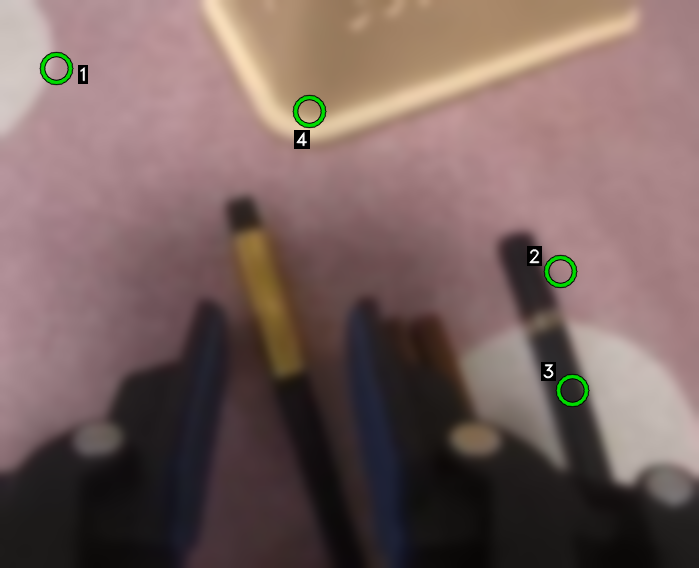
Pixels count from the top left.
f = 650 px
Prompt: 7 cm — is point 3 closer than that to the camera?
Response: No.

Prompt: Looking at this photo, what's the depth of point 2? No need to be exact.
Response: Approx. 15 cm.

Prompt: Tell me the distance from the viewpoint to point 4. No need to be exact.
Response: Approx. 15 cm.

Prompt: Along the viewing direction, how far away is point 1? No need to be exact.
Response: Approx. 15 cm.

